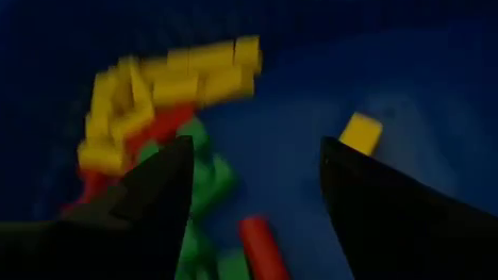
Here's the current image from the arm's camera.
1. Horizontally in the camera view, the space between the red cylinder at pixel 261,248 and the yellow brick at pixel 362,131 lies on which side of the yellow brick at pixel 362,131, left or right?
left
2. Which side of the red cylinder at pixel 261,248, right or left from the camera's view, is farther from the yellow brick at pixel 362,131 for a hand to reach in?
left
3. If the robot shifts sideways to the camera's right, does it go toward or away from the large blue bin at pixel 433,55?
toward
